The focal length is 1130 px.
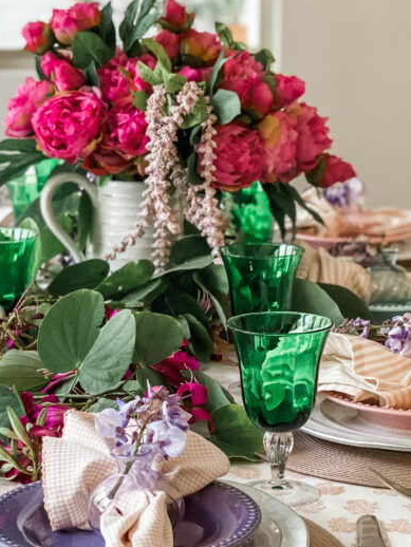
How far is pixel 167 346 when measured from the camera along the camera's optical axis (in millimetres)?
1052

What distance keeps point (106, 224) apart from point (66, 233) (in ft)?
0.20

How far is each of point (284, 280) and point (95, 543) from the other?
1.65 feet

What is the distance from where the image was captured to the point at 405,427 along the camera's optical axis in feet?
3.75

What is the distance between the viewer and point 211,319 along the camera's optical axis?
55.5 inches

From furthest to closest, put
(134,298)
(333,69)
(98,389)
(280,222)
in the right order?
(333,69)
(280,222)
(134,298)
(98,389)

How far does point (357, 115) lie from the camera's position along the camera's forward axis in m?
3.70

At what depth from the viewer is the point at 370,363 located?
116cm

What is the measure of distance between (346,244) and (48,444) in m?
1.20

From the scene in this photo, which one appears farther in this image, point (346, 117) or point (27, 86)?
point (346, 117)

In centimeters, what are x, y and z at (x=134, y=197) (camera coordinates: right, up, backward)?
(-9, 10, -146)

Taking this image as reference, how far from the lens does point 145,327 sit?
1046 millimetres

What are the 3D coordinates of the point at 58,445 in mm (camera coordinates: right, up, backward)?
(-109, -128, -834)

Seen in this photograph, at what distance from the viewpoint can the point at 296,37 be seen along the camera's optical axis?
3628 mm

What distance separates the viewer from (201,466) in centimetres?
85

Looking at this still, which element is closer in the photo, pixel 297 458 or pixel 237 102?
pixel 297 458

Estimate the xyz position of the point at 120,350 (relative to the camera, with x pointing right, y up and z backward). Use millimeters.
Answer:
(-75, -68, -1008)

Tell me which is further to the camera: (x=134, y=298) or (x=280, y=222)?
(x=280, y=222)

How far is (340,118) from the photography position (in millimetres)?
3699

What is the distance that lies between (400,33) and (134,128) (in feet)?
8.13

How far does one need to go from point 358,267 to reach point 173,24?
434mm

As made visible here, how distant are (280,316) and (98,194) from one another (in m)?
0.60

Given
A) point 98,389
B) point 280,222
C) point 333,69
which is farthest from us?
point 333,69
